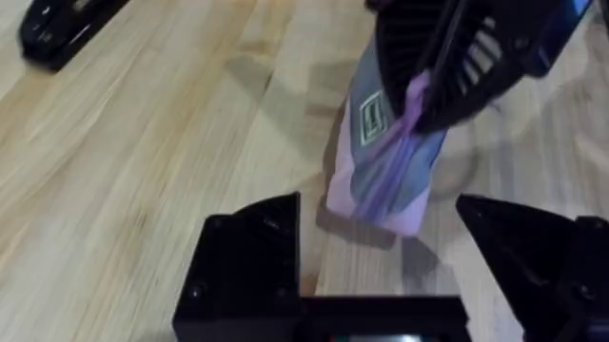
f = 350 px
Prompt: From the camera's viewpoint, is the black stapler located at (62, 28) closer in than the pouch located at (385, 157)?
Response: no

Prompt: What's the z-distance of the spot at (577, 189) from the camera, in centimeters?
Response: That's 32.4 cm.

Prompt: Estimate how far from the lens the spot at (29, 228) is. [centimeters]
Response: About 26.9 cm.

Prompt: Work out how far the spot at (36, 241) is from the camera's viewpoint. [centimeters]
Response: Somewhere near 26.5 cm.

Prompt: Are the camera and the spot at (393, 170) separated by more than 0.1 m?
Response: yes

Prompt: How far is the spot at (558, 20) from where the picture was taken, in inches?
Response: About 5.1 in from the camera.

